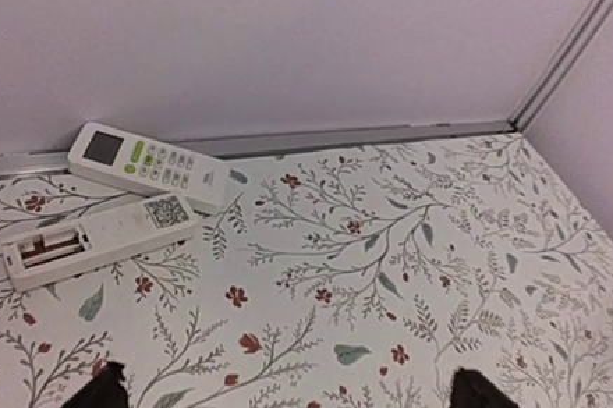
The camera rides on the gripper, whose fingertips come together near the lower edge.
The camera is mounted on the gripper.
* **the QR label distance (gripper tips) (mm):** 281
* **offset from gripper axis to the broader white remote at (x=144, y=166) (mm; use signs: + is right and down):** (-122, 87)
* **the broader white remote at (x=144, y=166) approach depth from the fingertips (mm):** 284
